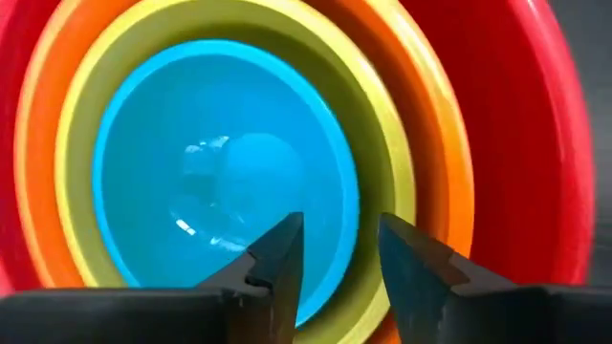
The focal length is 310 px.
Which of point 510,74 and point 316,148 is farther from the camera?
point 316,148

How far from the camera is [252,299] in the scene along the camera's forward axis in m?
0.05

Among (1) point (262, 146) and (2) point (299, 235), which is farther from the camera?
(1) point (262, 146)

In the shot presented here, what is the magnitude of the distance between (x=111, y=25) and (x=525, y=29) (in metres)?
0.18

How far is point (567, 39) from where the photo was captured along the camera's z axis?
0.590ft

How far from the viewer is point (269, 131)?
0.17 meters

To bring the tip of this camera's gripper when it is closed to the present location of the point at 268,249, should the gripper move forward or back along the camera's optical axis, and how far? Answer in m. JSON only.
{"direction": "back", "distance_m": 0.033}

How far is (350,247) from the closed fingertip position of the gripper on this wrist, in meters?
0.03

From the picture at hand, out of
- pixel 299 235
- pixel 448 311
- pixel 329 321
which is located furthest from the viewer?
pixel 329 321

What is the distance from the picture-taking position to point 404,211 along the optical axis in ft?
0.40

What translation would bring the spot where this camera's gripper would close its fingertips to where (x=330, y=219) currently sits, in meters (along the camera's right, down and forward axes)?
(0.001, 0.003, 0.038)

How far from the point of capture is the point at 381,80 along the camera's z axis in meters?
0.12

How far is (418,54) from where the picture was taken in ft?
0.37

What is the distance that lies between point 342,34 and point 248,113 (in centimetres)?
6.7

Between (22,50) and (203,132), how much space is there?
9.7 centimetres

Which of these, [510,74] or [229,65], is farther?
[229,65]

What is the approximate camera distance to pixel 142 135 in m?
0.18

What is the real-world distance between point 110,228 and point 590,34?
0.29 meters

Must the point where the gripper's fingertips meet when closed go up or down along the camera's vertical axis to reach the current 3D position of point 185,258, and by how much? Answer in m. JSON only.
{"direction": "down", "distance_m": 0.031}

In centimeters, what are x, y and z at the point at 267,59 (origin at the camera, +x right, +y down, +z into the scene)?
(-1.8, -5.2, 14.3)

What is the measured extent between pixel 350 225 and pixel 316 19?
0.289 feet

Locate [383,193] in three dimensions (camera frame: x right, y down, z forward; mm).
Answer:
(32, 8, 128)

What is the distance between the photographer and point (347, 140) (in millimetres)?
139

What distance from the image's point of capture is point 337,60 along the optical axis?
132mm

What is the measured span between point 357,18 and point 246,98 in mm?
70

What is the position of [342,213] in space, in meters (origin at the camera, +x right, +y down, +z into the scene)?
(0.016, 0.018, 0.139)

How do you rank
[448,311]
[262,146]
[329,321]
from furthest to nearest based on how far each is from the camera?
[262,146]
[329,321]
[448,311]
